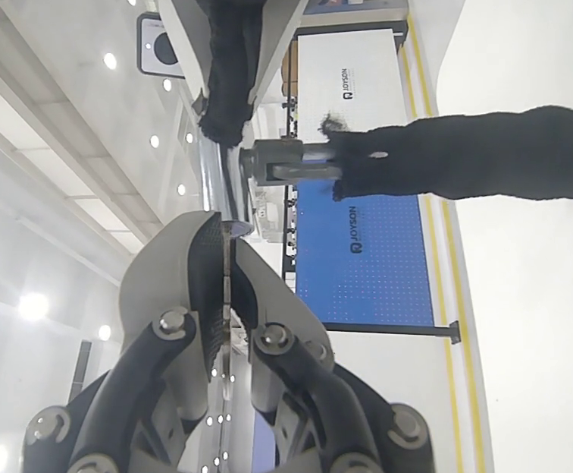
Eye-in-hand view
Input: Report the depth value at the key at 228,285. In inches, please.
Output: 4.5
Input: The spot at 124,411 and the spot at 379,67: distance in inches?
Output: 151.0
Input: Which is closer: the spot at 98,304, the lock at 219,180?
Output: lock at 219,180
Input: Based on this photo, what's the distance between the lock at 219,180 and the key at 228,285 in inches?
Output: 1.5
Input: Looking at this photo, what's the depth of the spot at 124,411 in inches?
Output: 2.7
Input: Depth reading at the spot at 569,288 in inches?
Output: 14.3
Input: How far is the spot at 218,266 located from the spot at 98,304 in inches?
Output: 235.7
